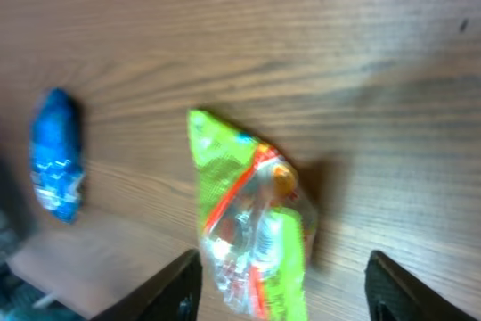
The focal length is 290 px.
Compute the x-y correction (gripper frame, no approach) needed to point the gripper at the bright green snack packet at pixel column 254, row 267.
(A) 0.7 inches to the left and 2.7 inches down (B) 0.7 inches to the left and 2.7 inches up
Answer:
A
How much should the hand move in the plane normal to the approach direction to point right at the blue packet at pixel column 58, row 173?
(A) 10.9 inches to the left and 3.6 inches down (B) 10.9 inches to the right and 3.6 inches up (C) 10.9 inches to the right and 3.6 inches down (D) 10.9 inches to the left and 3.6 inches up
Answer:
A
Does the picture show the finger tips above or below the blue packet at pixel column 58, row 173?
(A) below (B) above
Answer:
A
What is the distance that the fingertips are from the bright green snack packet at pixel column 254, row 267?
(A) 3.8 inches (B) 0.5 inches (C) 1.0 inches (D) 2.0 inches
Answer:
A
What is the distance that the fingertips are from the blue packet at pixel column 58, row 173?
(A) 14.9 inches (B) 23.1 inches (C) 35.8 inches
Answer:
A
